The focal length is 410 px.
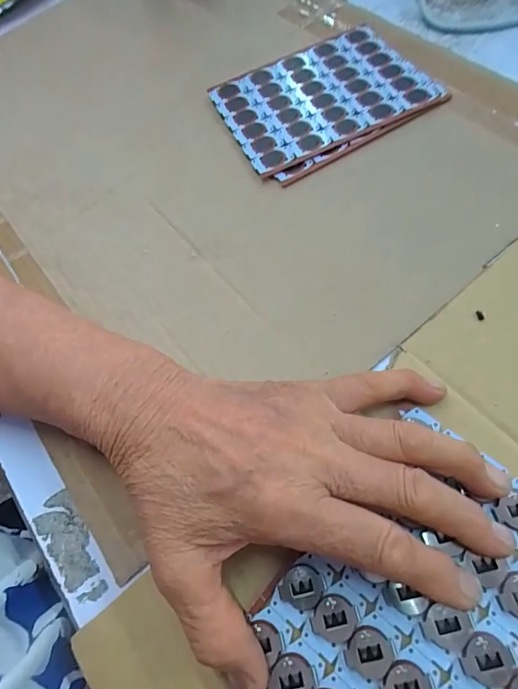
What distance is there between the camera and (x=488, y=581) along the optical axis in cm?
17.7

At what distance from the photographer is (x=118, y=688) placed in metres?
0.183

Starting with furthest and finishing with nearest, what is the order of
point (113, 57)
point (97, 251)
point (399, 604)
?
point (113, 57) → point (97, 251) → point (399, 604)

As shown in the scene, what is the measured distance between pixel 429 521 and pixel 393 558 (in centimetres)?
2.5

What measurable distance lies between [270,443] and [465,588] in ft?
0.327

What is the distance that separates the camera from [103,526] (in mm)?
215

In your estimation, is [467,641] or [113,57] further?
[113,57]

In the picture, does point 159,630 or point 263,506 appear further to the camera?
point 159,630

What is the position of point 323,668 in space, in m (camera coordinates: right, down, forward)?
(0.028, 0.140, 0.175)

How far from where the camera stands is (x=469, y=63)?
1.133 ft

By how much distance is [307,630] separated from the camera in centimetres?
18.0

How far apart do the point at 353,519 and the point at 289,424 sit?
0.149 feet

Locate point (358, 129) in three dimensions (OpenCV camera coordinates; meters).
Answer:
(0.075, -0.162, 0.306)

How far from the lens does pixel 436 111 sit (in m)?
0.314

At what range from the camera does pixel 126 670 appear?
18.6 cm

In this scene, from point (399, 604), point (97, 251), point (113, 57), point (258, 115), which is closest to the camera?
point (399, 604)

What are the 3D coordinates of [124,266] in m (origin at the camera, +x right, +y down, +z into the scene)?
(-0.098, -0.057, 0.296)

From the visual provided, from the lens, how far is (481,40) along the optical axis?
0.349 meters

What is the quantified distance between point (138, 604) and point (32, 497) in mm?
85

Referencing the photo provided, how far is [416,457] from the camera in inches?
6.92

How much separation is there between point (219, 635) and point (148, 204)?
0.276 meters
